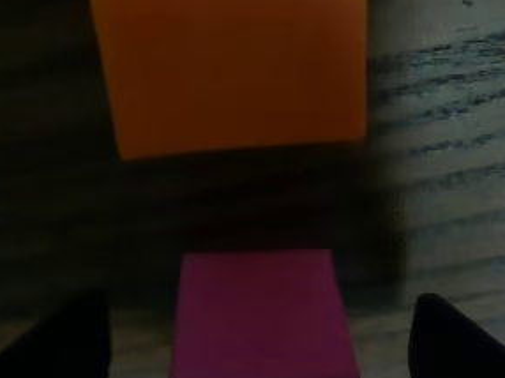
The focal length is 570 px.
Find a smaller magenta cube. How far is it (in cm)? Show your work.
Position in the image: (263, 338)
Opposite edges: (175, 341), (350, 341)
Size in pixels = 350 − 175 = 175 px
Physical size ≈ 2.5 cm
Distance from the camera = focal length × physical size / size in pixels = 570 × 2.5 / 175 = 8.1 cm
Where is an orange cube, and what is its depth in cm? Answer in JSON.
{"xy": [226, 6], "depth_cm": 5.3}
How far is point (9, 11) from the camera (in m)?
0.08
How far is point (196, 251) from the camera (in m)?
0.10
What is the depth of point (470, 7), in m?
0.08
